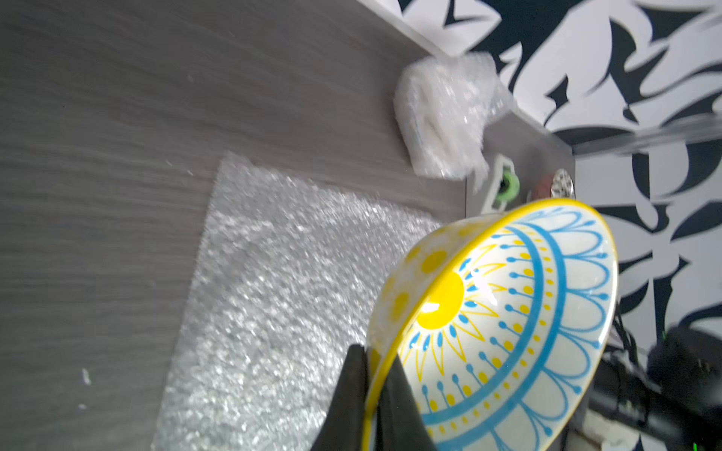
How far away does pixel [545, 81] sit from the point where this was shot? Don't use digits.
forty-seven centimetres
what is the distance from camera to pixel [639, 181] minus the distance to the blue-and-yellow bowl near [508, 324]
Don't use digits.
forty-eight centimetres
How do pixel [427, 38] and pixel [376, 321] compare, which is closer to the camera?
pixel [376, 321]
What's the camera depth reading for pixel [218, 376]? Don't use digits.
twenty-one centimetres
Which of pixel [124, 120] or pixel [464, 303] is the shorter distance from the camera?
pixel [464, 303]
How far are the blue-and-yellow bowl near [508, 324] and pixel [218, 376] from each other? Don't use digits.
twenty-two centimetres
